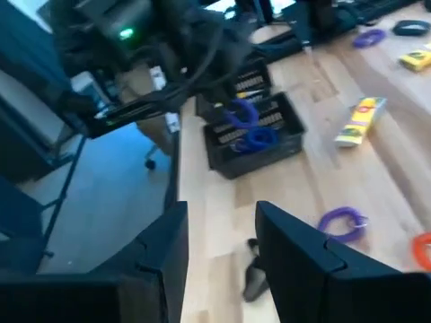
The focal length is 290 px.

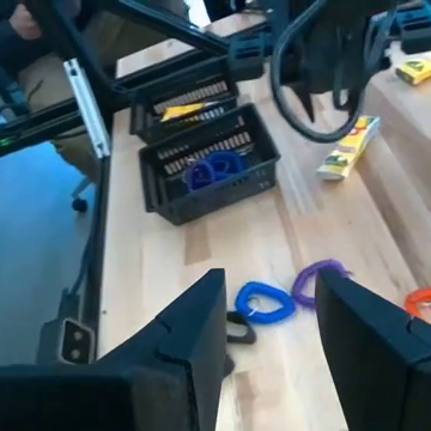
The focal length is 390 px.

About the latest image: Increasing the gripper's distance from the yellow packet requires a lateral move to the left.
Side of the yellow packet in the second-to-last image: right.
